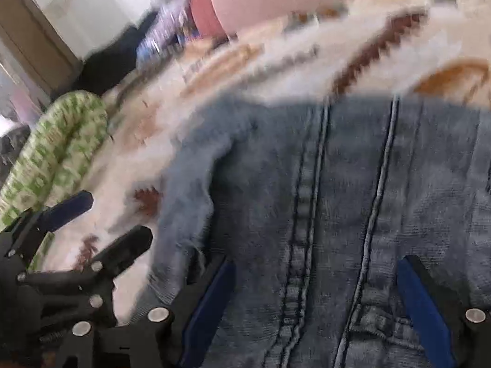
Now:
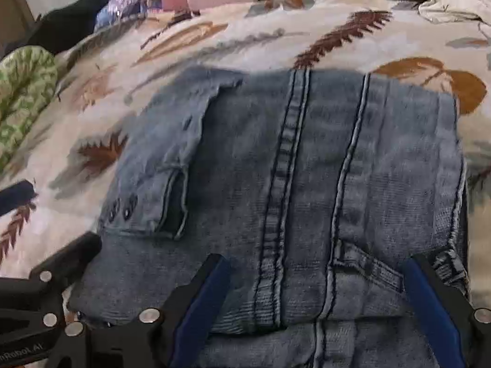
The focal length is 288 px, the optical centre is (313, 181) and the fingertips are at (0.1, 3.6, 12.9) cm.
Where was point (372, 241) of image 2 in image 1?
[397, 302]
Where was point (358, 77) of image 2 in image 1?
[385, 104]
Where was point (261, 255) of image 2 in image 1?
[281, 323]
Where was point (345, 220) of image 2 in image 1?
[369, 285]
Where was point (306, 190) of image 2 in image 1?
[328, 254]
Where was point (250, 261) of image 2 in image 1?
[269, 327]
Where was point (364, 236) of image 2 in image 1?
[389, 300]
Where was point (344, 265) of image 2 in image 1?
[360, 330]
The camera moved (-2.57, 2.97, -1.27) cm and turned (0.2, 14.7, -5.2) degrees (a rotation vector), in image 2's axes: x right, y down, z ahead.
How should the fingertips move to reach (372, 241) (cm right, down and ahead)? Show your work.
In image 1: (397, 302)
Lens distortion: too large to triangulate
Depth by eye ≈ 12.2 cm
Right of the camera = (x − centre x) × depth / focal length = (372 − 313) × 12.2 / 288 = 2.5 cm
Down from the camera = (y − centre y) × depth / focal length = (241 − 181) × 12.2 / 288 = 2.5 cm
From the fingertips = (right, down, depth) − fingertips = (2.5, 2.5, 12.2) − (0.1, 3.6, 12.9) = (2.4, -1.1, -0.7) cm
Is that point where the fingertips would close? maybe
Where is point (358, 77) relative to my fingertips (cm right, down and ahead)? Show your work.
In image 1: (385, 104)
Lens distortion: small
Without the rotation = (385, 104) rotated by (-0.2, -14.7, 5.2) degrees = (316, 111)
Parallax in x = 316 − 358 = -42 px
Pixels from centre = 316 − 313 = 3 px
Depth = (focal length × move right − pixels from centre × move ahead) / parallax = (288 × (-2.57) − 3 × (-1.27)) / (-42) = (-740.16 − (-3.81)) / (-42) = -736.35 / (-42) = 17.5 cm
Right of the camera ≈ 2.9 cm
Down from the camera ≈ -6.7 cm
From the fingertips = (right, down, depth) − fingertips = (2.9, -6.7, 17.5) − (0.1, 3.6, 12.9) = (2.8, -10.3, 4.6) cm
Is that point where the fingertips would close? no
